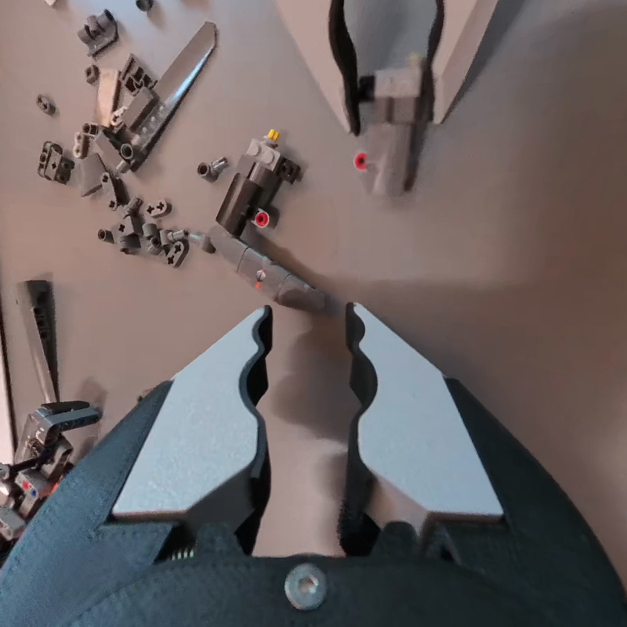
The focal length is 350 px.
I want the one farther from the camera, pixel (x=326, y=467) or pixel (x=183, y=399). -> pixel (x=326, y=467)
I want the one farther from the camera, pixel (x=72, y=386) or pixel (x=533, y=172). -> pixel (x=72, y=386)
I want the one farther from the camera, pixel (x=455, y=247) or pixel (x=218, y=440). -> pixel (x=455, y=247)
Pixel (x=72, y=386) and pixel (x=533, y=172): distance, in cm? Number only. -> 27
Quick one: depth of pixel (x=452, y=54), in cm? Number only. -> 12
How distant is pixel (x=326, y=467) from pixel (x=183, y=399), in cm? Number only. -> 9
